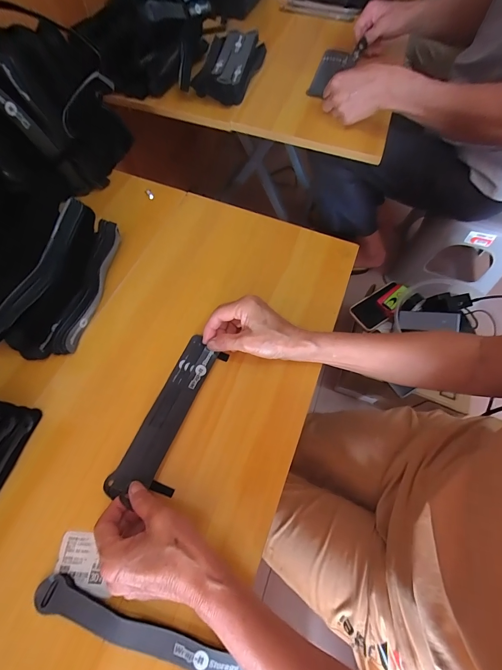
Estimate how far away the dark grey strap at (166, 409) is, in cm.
36.0
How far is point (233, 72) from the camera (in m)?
0.616
